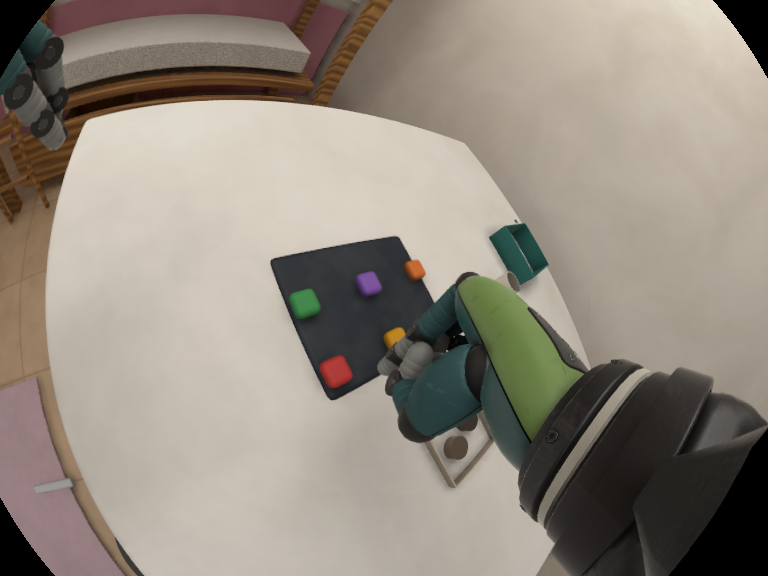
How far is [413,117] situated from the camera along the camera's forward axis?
45.84 inches

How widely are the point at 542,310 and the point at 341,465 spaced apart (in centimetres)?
62.7

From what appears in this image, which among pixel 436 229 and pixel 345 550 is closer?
pixel 345 550

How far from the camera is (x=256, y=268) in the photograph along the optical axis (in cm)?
27.3

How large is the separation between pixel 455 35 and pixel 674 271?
1.368 metres

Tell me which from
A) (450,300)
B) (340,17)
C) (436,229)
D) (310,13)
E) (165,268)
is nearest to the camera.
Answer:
(450,300)

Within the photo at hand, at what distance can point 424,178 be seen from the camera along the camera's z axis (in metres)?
0.561

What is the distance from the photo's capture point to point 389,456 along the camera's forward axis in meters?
0.259

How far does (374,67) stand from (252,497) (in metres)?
1.879

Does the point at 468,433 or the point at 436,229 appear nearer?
the point at 468,433

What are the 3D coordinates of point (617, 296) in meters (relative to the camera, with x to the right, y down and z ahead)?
(0.861, 0.031, 0.703)

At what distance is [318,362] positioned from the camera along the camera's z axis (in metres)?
0.264

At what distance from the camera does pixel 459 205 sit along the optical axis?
0.594 metres

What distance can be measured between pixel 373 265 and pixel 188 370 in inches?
10.36

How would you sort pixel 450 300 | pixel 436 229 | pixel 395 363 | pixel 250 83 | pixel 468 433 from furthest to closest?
pixel 250 83 → pixel 436 229 → pixel 468 433 → pixel 395 363 → pixel 450 300

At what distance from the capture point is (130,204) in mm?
203

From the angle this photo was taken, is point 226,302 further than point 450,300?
Yes

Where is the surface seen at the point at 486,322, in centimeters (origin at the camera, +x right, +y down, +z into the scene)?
(4.0, 1.4, 9.8)

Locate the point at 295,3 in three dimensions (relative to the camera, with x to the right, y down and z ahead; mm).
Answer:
(-588, -1890, 933)

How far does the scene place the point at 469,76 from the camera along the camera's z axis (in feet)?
2.866

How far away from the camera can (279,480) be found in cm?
19.0

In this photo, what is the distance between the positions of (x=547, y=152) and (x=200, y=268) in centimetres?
109.4

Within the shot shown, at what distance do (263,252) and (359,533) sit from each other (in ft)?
1.113
